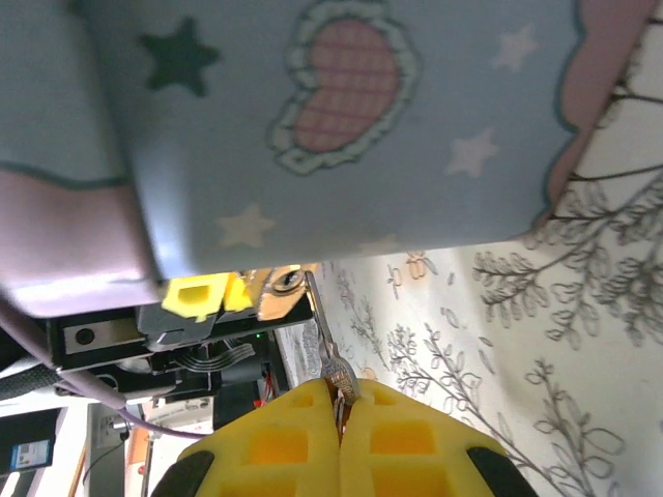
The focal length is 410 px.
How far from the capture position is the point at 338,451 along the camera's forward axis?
0.064 meters

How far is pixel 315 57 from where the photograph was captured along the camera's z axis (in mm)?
42

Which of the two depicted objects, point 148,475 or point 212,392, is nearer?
point 212,392

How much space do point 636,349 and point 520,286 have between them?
0.072ft

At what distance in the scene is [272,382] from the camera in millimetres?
467

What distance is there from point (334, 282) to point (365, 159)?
150 millimetres

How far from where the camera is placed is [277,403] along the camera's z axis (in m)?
0.079

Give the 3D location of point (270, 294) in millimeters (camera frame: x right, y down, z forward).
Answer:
(-16, 12, 103)

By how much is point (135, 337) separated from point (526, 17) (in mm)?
156

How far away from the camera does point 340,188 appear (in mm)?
52

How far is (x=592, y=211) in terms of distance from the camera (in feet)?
0.187

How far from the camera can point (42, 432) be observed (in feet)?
2.901

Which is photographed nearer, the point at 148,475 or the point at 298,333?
the point at 298,333

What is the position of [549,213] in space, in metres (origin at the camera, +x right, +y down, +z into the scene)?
(0.034, -0.005, 0.064)

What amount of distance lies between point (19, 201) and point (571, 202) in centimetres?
7.1

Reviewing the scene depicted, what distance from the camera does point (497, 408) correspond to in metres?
0.083

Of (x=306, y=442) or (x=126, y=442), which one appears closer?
(x=306, y=442)
